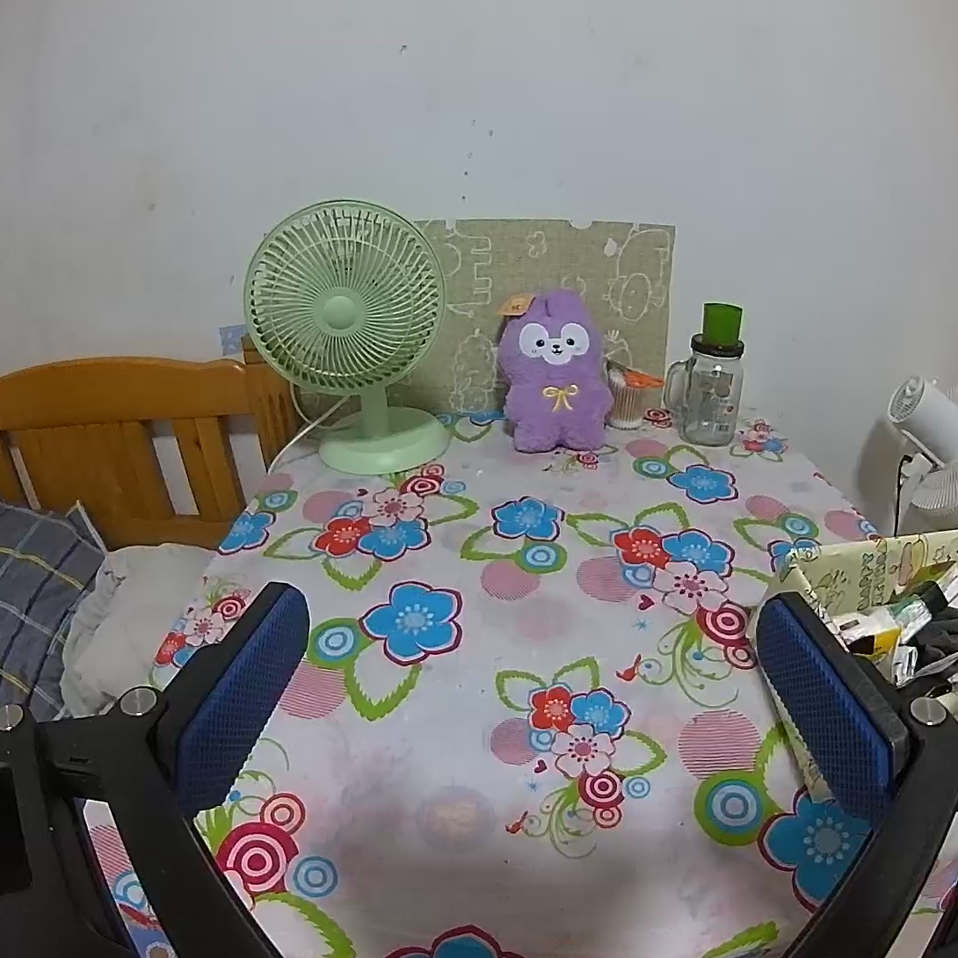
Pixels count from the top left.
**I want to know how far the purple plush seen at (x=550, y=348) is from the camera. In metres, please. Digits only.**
0.70

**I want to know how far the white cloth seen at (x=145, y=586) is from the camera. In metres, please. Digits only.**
0.54

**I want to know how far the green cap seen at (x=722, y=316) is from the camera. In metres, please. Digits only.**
0.66

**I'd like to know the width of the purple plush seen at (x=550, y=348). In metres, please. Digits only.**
0.13

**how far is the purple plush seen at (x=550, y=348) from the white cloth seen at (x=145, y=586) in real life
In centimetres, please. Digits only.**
62

